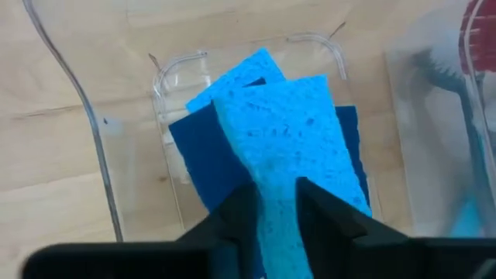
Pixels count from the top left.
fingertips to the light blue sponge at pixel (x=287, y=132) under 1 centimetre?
No
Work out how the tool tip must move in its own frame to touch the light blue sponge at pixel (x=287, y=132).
Right 0.6 cm, then up 2.1 cm, then forward 1.1 cm
